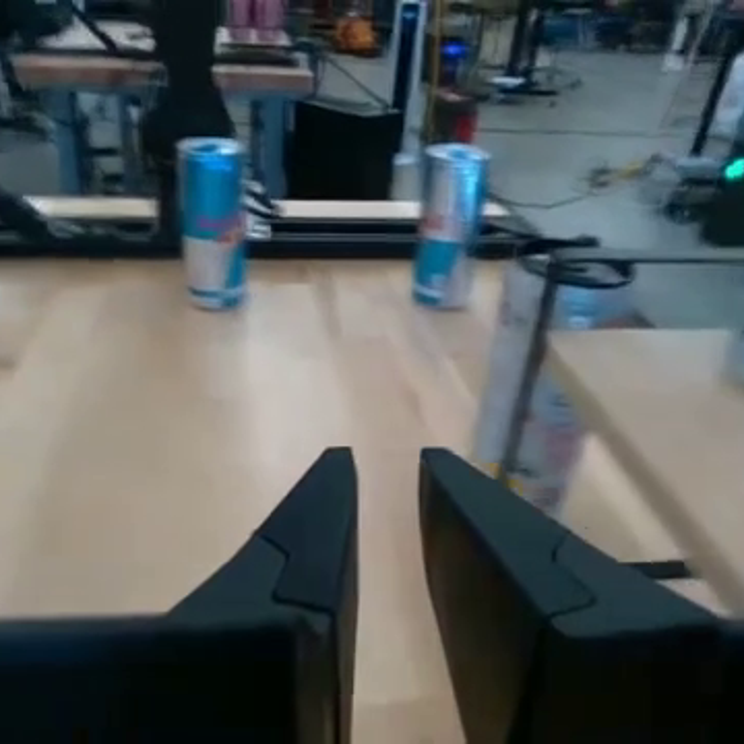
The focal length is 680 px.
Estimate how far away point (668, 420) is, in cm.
21.4
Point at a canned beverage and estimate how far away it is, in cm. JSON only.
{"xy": [594, 300], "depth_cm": 27.9}
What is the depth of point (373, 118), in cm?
281.1
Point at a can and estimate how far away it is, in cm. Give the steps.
Pixel: (455, 162)
Edges: (443, 309), (457, 144)
Size in the image = √((457 - 443)² + (309 - 144)²) = 166 px
Real size ≈ 13.9 cm
Distance from the camera = focal length × real size / size in the image = 680 × 13.9 / 166 = 56.9 cm
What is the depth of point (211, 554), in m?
0.344
